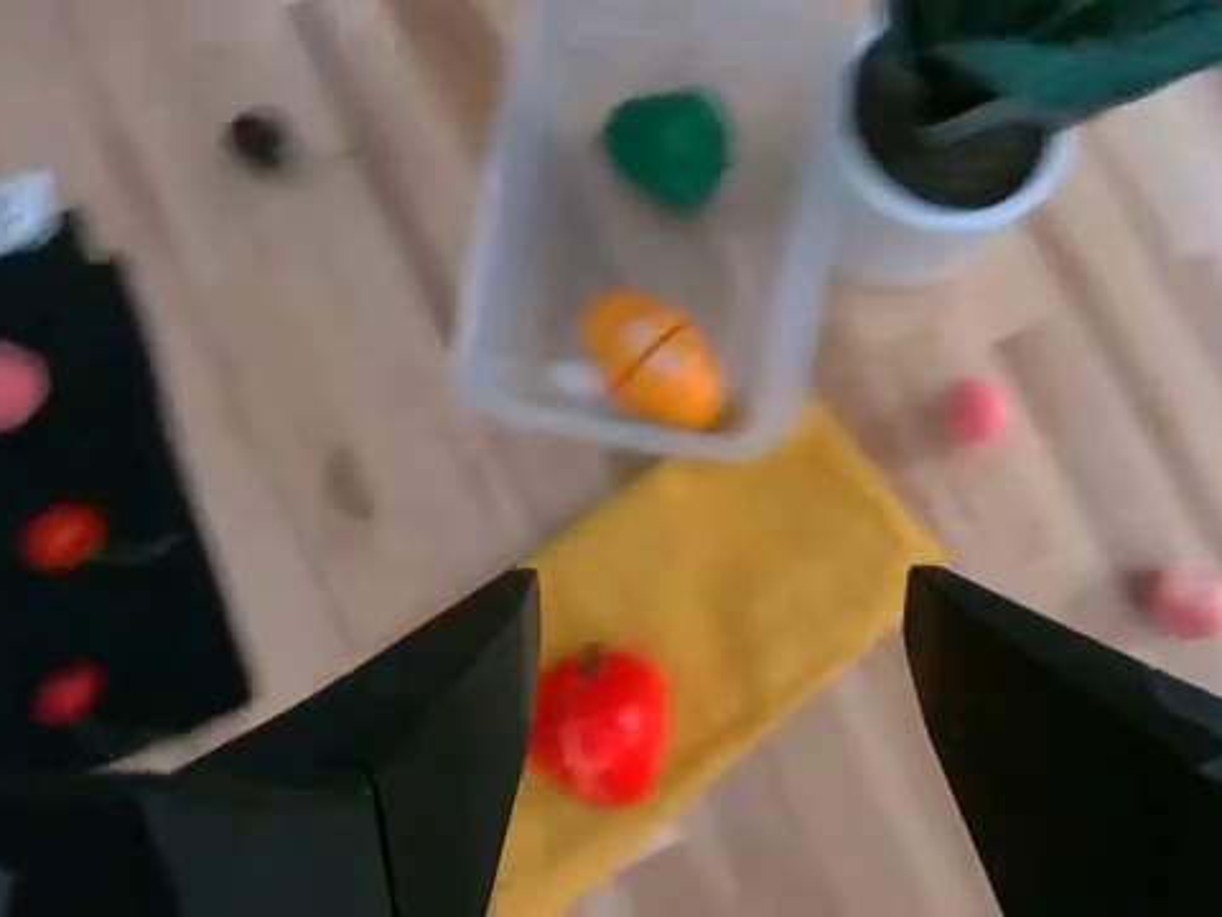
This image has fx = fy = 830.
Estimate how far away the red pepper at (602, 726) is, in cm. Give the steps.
Actual size ≈ 5.7 cm
Edges: (602, 650), (602, 806)
Size in pixels = 806 − 650 = 156 px
Depth = focal length × actual size / size in pixels = 830 × 5.7 / 156 = 30.3 cm
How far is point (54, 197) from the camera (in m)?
0.372
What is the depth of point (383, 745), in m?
0.062
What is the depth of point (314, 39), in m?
0.382
